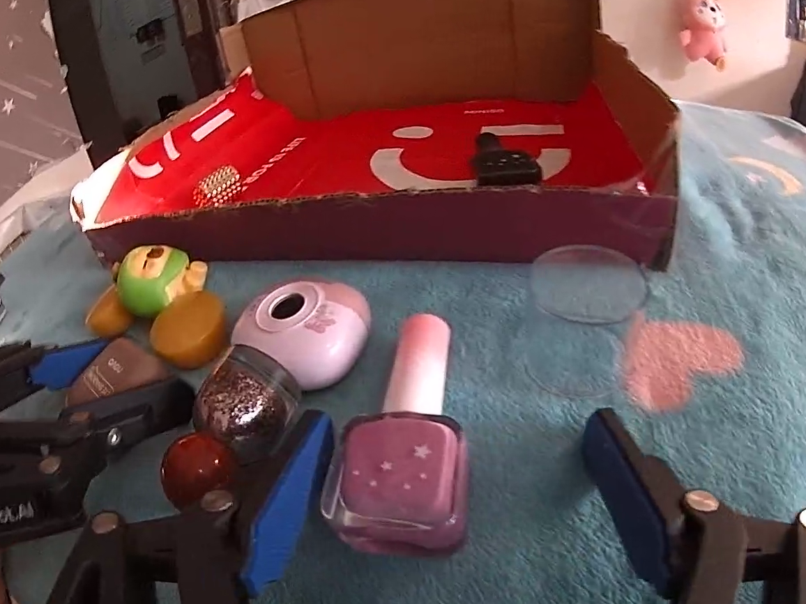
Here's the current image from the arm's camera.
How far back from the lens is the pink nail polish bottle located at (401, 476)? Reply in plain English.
From where the picture was taken, the pink nail polish bottle located at (401, 476) is about 0.092 m away.
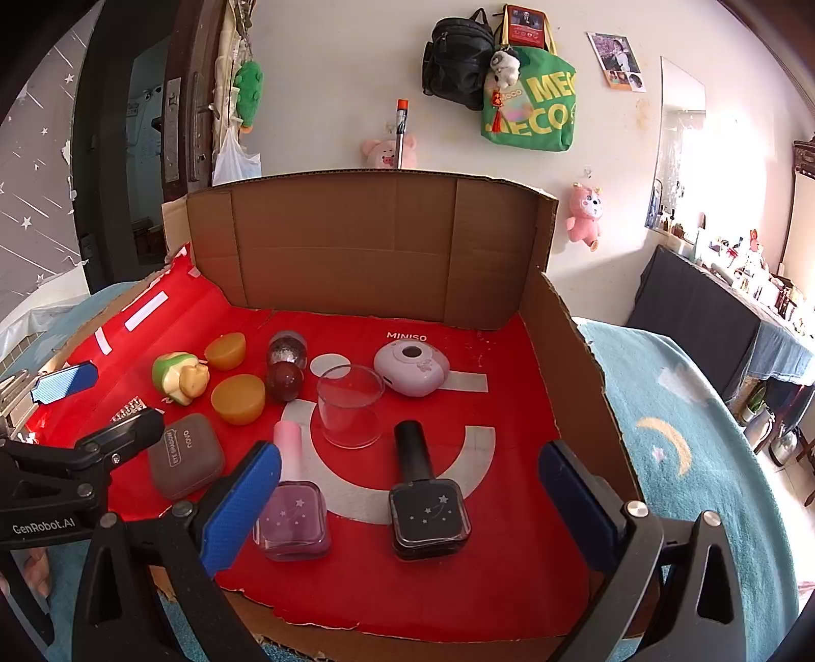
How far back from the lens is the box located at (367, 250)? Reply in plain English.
From where the picture was taken, the box located at (367, 250) is about 0.257 m away.
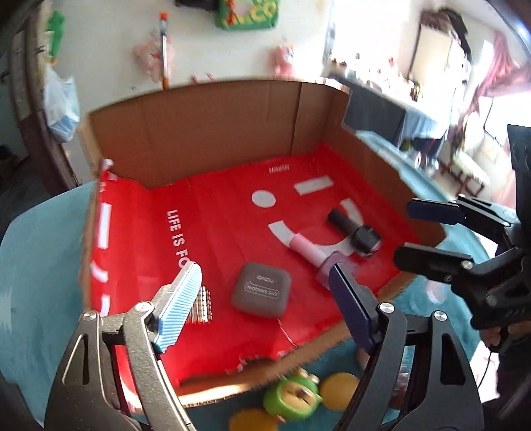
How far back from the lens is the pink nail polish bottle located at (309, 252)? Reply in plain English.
From where the picture was taken, the pink nail polish bottle located at (309, 252) is about 0.205 m away.
